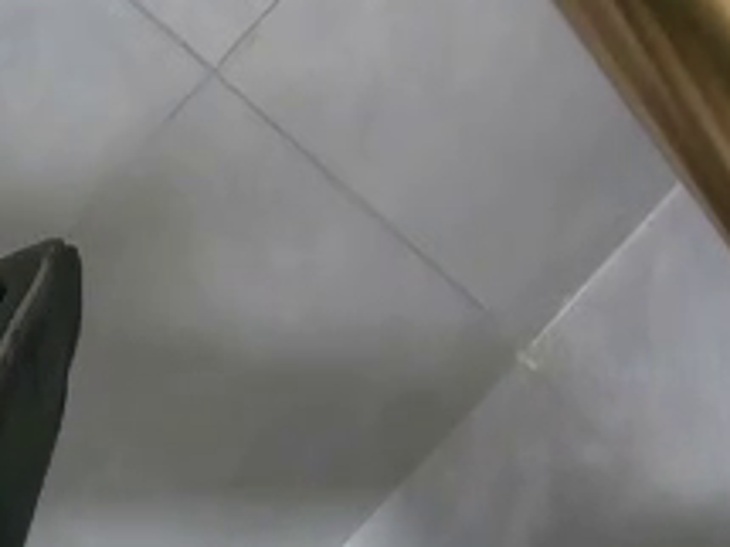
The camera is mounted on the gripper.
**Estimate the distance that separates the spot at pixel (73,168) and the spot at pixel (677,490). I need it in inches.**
18.4 inches.

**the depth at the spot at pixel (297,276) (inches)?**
29.1 inches.

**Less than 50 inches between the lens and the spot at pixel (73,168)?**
Yep.

